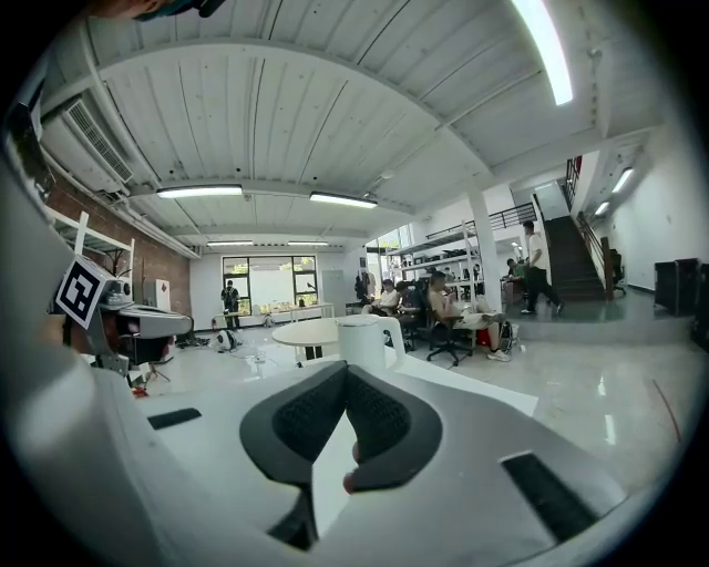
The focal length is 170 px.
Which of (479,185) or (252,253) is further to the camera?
(252,253)

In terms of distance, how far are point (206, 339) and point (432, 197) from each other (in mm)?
5049

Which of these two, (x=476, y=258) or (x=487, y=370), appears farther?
(x=476, y=258)

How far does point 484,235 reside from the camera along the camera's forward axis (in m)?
1.845

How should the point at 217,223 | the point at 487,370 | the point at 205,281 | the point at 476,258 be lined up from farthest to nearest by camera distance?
the point at 205,281 → the point at 217,223 → the point at 476,258 → the point at 487,370

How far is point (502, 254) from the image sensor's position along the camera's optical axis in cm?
430.9

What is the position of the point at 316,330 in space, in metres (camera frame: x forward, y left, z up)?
(1.151, 0.267, -0.314)

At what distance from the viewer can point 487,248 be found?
183.8 centimetres

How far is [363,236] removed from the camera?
380.1 cm

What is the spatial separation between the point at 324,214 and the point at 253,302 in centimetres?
260.8

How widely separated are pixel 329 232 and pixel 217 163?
8.056 feet

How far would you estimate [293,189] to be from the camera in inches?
71.37

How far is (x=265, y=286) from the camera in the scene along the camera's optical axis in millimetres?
3682

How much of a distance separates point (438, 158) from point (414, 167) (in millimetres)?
297

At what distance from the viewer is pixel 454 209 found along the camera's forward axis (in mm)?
4510

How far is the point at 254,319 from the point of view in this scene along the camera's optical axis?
12.249 feet

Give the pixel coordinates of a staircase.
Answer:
(576, 261)

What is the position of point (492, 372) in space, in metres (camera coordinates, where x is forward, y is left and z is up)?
(1.195, -1.314, -0.813)
